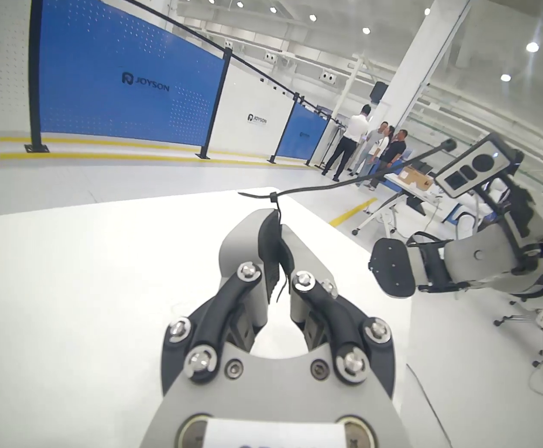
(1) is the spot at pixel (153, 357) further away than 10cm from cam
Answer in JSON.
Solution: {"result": true}
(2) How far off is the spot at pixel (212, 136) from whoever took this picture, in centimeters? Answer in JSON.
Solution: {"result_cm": 251.4}
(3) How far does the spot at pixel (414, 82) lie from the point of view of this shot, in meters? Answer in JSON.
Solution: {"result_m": 3.215}
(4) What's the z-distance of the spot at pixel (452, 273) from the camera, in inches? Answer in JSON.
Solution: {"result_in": 6.7}
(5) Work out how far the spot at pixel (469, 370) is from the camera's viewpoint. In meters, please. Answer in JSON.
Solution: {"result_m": 1.211}
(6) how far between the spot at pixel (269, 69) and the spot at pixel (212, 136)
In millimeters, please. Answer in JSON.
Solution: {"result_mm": 3656}
